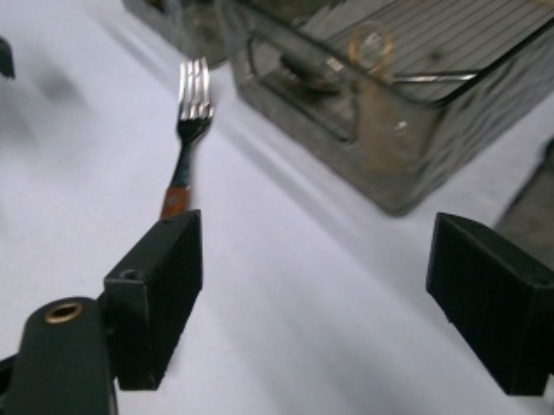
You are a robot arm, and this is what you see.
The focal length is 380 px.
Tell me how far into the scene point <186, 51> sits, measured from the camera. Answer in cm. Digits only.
29

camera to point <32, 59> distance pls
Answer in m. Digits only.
0.32

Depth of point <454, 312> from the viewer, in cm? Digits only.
9

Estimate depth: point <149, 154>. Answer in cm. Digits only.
24

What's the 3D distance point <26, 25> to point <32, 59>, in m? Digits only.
0.07

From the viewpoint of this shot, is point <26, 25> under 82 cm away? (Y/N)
Y.

